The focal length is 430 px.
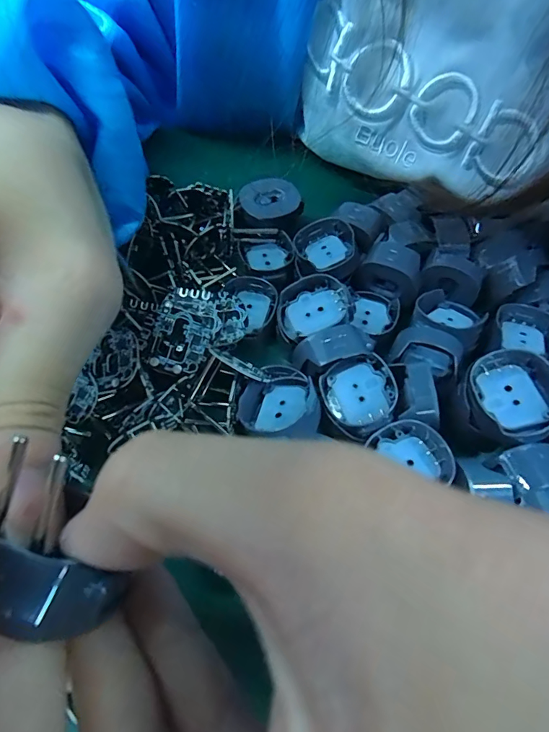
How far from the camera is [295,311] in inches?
6.72

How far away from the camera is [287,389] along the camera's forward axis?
15.1cm

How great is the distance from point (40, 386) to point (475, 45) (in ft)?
0.632

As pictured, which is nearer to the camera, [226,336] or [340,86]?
[226,336]

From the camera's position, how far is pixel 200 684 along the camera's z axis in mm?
72

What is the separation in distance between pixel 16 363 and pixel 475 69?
0.192 meters

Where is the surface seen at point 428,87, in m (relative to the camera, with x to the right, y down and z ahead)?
(0.064, -0.115, 0.178)

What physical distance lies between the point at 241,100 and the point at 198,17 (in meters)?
0.043

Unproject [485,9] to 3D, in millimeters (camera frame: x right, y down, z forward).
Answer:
(75, -128, 154)

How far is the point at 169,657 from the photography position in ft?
0.245

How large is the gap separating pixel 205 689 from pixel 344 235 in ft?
0.549

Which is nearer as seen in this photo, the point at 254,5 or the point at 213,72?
the point at 254,5

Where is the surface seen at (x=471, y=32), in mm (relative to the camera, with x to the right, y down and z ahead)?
(74, -125, 161)

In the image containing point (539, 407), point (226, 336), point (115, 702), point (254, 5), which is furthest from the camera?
point (254, 5)

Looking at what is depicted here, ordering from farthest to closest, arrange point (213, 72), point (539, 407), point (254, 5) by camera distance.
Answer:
point (213, 72) > point (254, 5) > point (539, 407)

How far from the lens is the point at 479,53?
0.164m

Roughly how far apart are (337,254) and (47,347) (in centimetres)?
12.7

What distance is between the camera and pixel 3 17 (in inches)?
4.05

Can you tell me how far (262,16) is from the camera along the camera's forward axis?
0.604 ft

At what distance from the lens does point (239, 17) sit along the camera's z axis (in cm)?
18.7

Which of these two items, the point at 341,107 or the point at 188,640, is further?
the point at 341,107

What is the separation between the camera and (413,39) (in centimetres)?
17.1

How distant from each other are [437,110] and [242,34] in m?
0.094
